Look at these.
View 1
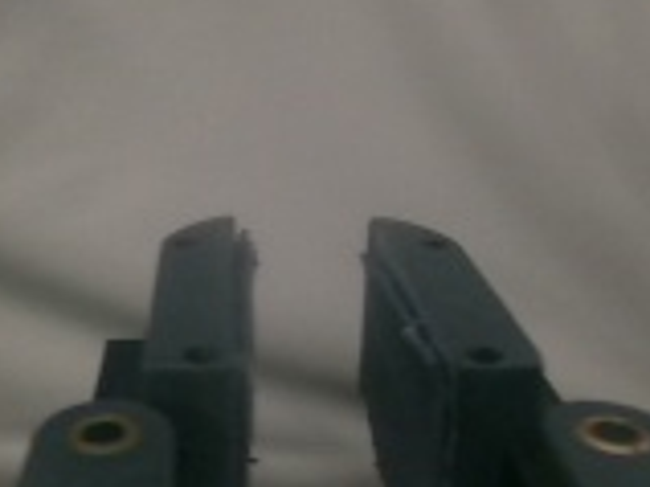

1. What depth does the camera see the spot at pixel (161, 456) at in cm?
6.6 cm
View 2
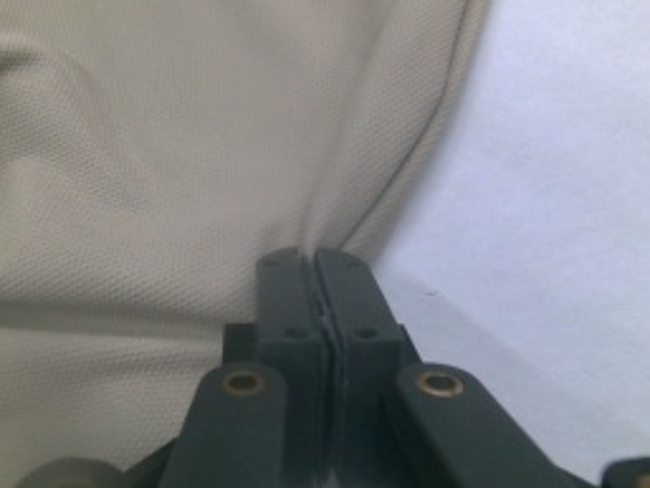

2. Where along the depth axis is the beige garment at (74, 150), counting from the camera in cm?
13.0 cm
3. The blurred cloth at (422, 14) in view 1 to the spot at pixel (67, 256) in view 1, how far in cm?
9.4 cm
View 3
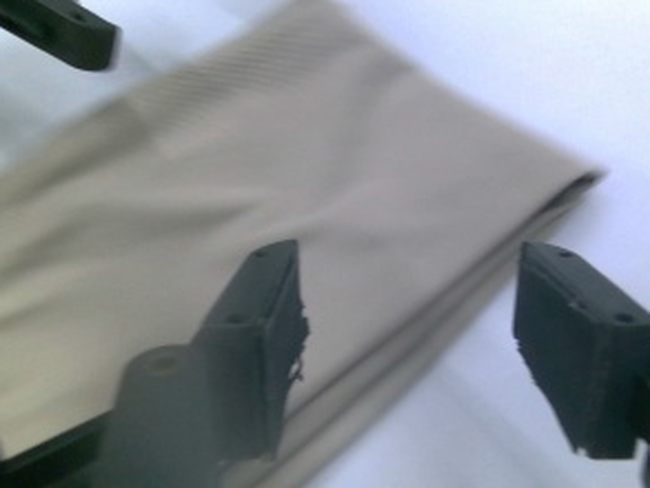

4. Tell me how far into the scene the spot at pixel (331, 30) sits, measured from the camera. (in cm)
24.3 cm
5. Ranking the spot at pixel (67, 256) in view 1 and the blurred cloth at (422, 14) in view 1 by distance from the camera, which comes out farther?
the blurred cloth at (422, 14) in view 1
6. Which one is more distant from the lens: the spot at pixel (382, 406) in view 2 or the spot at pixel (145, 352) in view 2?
the spot at pixel (145, 352) in view 2
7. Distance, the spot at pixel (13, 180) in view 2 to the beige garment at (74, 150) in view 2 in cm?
1.6 cm
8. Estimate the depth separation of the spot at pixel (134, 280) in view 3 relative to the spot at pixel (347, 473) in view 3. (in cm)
5.0 cm
